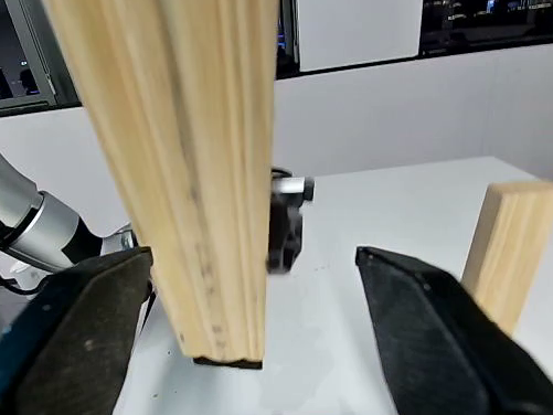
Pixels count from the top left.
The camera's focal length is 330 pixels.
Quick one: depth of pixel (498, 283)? approximately 22.3 cm
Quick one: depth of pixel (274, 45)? approximately 10.9 cm
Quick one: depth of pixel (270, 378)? approximately 36.0 cm
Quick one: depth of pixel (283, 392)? approximately 34.3 cm
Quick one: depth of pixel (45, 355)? approximately 5.3 cm
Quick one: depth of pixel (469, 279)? approximately 23.2 cm
